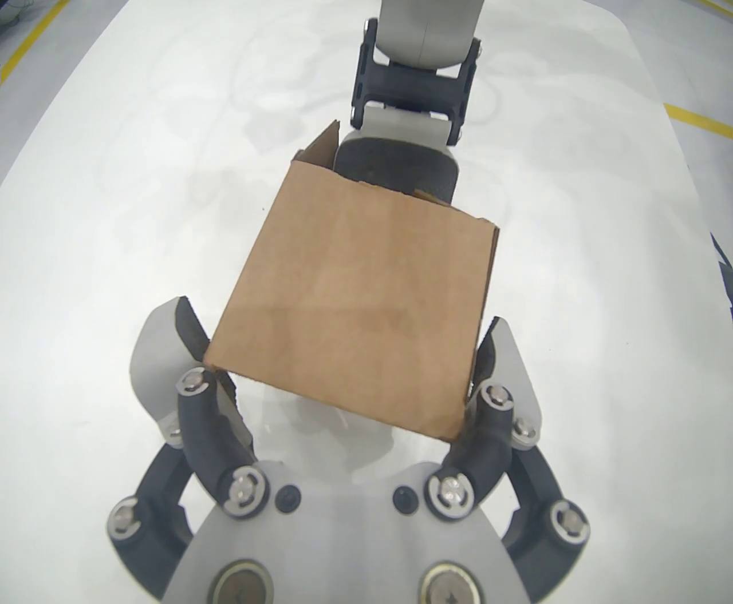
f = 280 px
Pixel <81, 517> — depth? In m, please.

About 0.127 m.

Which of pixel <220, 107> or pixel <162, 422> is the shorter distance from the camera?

Pixel <162, 422>.

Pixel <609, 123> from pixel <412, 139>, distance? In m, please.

About 0.262 m.

